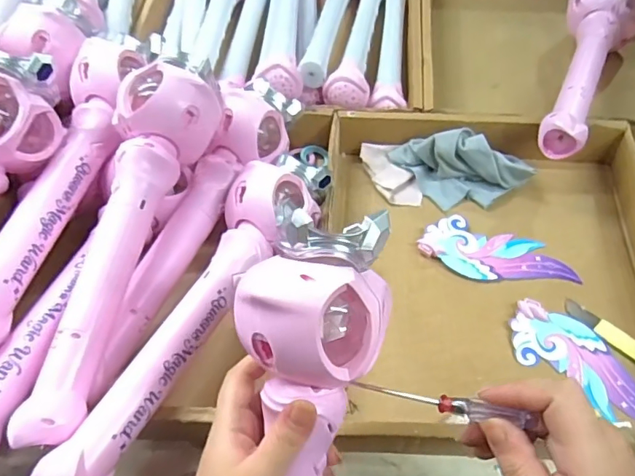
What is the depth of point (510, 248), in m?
0.54
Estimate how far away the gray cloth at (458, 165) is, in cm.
57.7
